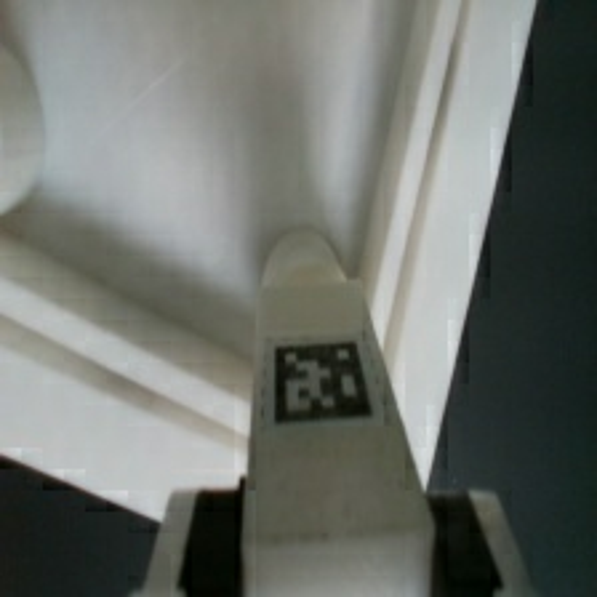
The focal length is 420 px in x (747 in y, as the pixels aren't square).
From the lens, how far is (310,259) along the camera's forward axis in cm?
14.0

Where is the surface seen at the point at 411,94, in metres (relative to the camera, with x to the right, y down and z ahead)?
(0.036, -0.037, 0.139)

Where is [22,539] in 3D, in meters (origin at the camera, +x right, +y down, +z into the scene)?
(-0.112, 0.055, 0.168)

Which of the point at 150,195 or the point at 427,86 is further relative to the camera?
the point at 150,195

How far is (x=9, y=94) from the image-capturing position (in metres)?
0.14

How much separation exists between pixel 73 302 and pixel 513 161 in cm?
16.4

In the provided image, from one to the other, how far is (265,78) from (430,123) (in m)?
0.06

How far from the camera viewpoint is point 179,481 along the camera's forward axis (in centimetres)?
14.5

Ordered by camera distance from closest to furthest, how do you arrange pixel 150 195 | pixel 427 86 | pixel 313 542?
pixel 313 542, pixel 427 86, pixel 150 195

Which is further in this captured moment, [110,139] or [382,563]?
[110,139]

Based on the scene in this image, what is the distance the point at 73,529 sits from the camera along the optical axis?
0.17 m

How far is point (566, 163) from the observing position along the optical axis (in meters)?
0.17

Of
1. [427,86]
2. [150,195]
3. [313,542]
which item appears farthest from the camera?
[150,195]

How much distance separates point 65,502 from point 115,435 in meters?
0.04

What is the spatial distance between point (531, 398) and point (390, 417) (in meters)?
0.13

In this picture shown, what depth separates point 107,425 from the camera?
0.464 feet

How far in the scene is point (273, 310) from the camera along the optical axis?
99mm

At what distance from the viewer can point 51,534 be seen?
0.554ft

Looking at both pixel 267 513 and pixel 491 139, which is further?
pixel 491 139

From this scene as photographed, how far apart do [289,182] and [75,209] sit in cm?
7.7

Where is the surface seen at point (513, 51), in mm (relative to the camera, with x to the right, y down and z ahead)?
(66, -43, 134)

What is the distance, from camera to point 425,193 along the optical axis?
5.39 inches

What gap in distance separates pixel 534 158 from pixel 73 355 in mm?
174
